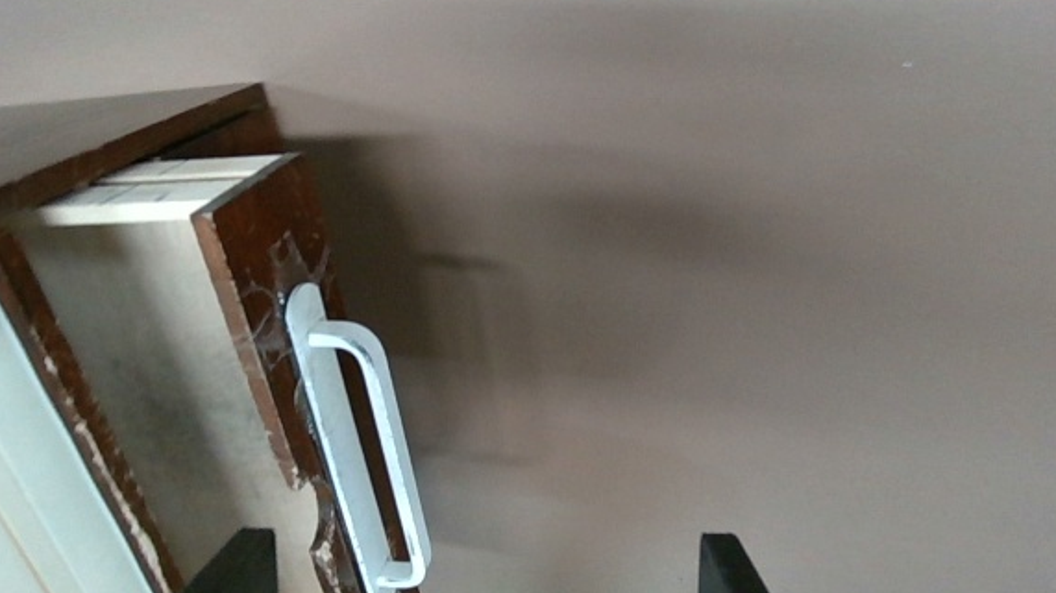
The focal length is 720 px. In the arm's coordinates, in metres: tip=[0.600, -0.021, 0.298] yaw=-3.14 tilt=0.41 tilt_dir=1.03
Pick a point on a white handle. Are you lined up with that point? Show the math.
White handle: at (383, 573)
Spot straight below the gripper: (622, 119)
Gap right in the picture ≈ -0.105 m
Gap up in the picture ≈ -0.216 m
Picture right, in the arm's axes = (cos(yaw), sin(yaw)) = (cos(-3.14), sin(-3.14)) = (-1.000, -0.002)
Picture up, in the arm's axes = (-sin(yaw), cos(yaw)) = (0.002, -1.000)
Move = gap right * picture right + gap up * picture up = -0.105 * (-1.000, -0.002) + (-0.216) * (0.002, -1.000) = (0.105, 0.216) m
Target = tip + move = (0.600, -0.021) + (0.105, 0.216) = (0.705, 0.195) m
Length of the move = sqrt(0.105^2 + 0.216^2) = 0.240 m
Lined up (within 0.02 m)? 0.240 >= 0.02, so no
